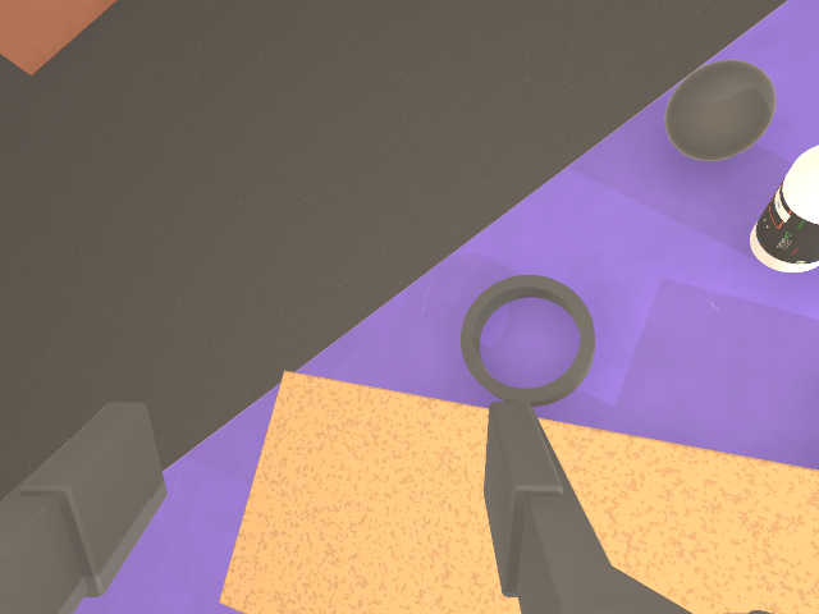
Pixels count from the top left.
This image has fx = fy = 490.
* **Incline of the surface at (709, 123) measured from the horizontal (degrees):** 52
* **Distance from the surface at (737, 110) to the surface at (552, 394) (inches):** 8.7
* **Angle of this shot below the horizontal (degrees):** 63
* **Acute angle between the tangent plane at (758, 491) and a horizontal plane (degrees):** 0
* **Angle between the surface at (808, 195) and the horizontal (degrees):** 66
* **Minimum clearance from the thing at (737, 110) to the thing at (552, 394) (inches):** 5.1
